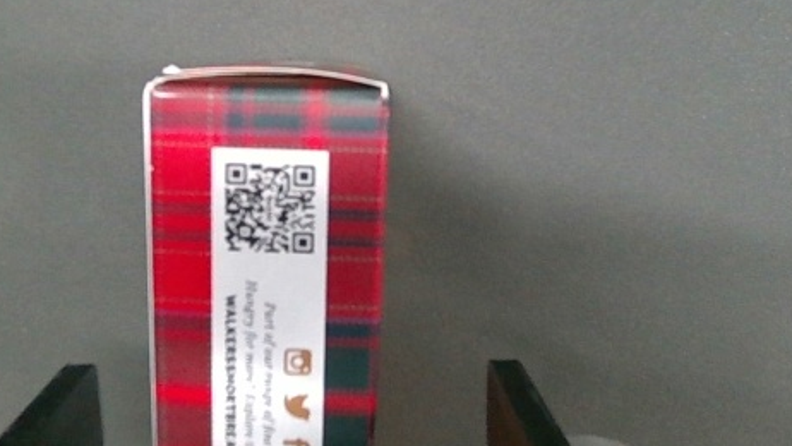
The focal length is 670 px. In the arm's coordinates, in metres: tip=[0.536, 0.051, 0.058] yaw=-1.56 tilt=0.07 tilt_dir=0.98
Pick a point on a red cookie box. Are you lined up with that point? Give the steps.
Red cookie box: at (268, 333)
Going straight down, the gripper lands at: (288, 366)
Gap right in the image ≈ 0.001 m
Gap up in the image ≈ 0.024 m
Image right, in the arm's axes = (cos(yaw), sin(yaw)) = (cos(-1.56), sin(-1.56)) = (0.011, -1.000)
Image up, in the arm's axes = (-sin(yaw), cos(yaw)) = (1.000, 0.011)
Move = gap right * image right + gap up * image up = 0.001 * (0.011, -1.000) + 0.024 * (1.000, 0.011) = (0.024, -0.001) m
Goal = tip + move = (0.536, 0.051) + (0.024, -0.001) = (0.560, 0.050) m
Distance to move = sqrt(0.024^2 + (-0.001)^2) = 0.024 m
Lined up (within 0.02 m)? 0.024 >= 0.02, so no
